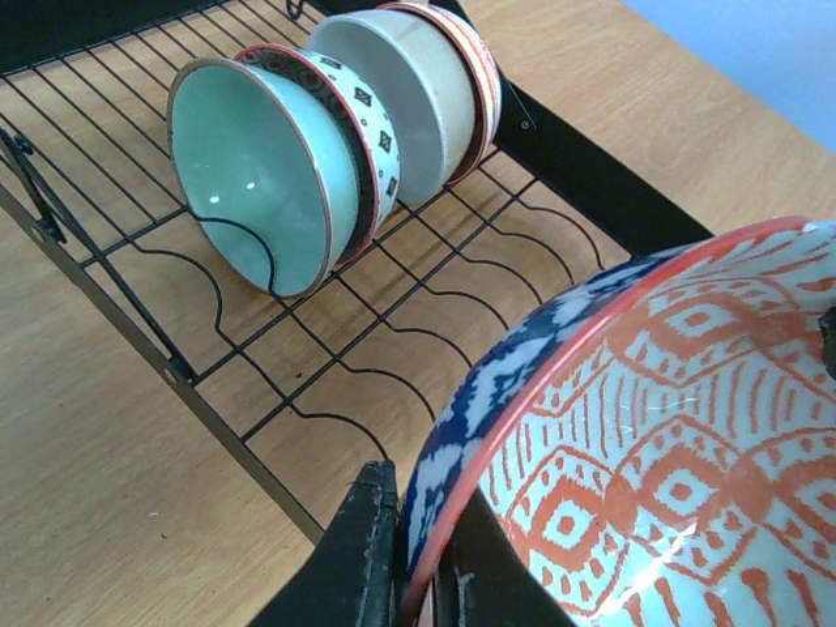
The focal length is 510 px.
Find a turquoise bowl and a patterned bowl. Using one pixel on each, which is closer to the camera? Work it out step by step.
Turquoise bowl: at (263, 160), depth: about 29.0 cm
Patterned bowl: at (648, 456), depth: about 12.7 cm
Depths: 12.7 < 29.0
Closer to the camera: patterned bowl
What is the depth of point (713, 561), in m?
0.13
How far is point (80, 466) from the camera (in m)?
0.24
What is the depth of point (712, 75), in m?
0.56
